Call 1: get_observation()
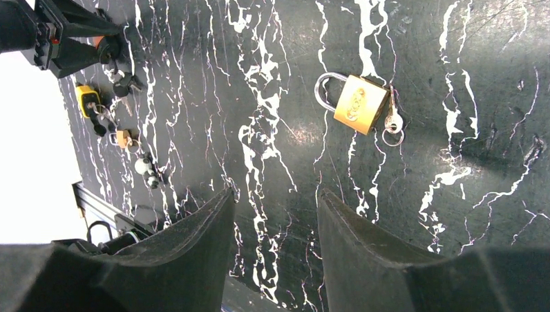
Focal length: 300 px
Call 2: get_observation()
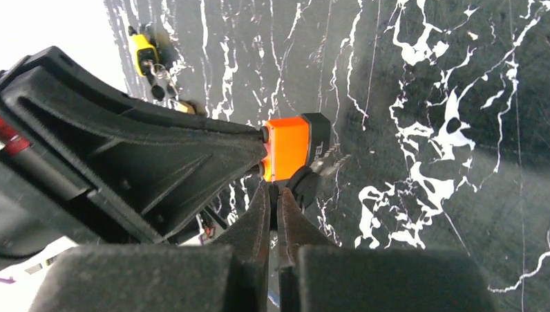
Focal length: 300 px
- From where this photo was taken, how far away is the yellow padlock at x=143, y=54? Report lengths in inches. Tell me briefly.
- Around 16.4 inches.
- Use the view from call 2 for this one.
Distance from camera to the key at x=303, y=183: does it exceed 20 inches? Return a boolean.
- False
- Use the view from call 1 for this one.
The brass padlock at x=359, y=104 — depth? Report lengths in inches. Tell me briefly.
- Maybe 8.7 inches.
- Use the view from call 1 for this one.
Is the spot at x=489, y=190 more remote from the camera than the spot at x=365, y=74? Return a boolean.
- False
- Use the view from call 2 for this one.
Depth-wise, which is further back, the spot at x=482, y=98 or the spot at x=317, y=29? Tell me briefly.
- Farther: the spot at x=317, y=29
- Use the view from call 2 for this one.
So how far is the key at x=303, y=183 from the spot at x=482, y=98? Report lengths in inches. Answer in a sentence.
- I get 4.4 inches.
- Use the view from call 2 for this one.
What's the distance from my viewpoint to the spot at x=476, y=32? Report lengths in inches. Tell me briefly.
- 5.4 inches or so.
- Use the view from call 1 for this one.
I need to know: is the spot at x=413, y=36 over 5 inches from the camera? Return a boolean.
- True
